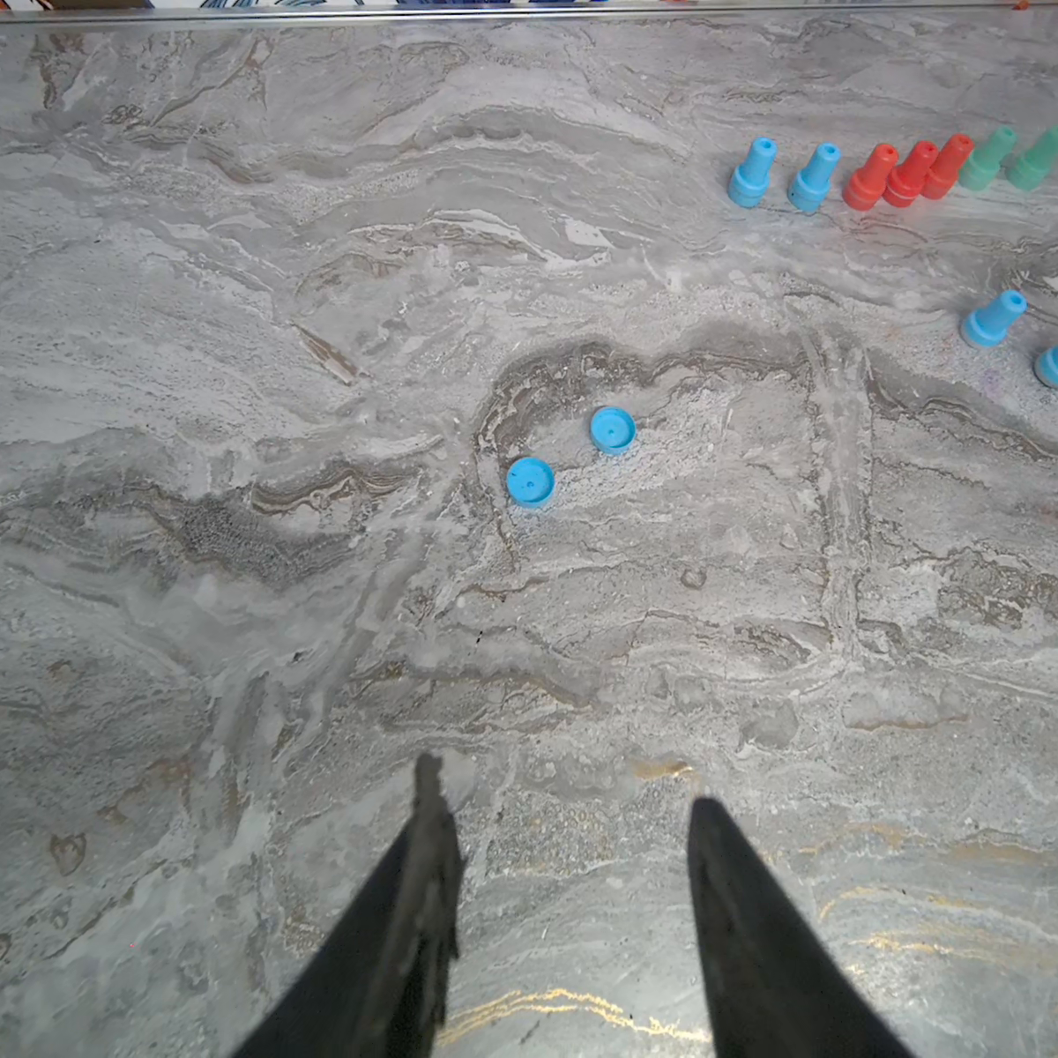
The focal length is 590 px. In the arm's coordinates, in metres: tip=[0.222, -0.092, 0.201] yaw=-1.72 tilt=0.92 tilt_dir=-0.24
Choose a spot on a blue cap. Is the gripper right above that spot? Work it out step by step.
Blue cap: at (529, 479)
Going straight down, the gripper lands at: (519, 811)
Offset right in the image ≈ -0.001 m
Offset up in the image ≈ 0.155 m
Image right, in the arm's axes = (cos(yaw), sin(yaw)) = (cos(-1.72), sin(-1.72)) = (-0.149, -0.989)
Image up, in the arm's axes = (-sin(yaw), cos(yaw)) = (0.989, -0.149)
Move = offset right × image right + offset up × image up = -0.001 × (-0.149, -0.989) + 0.155 × (0.989, -0.149) = (0.153, -0.022) m
Goal = tip + move = (0.222, -0.092) + (0.153, -0.022) = (0.375, -0.114) m
Length of the move = √(0.153² + (-0.022)²) = 0.155 m
Lined up (within 0.02 m)? 0.155 ≥ 0.02, so no
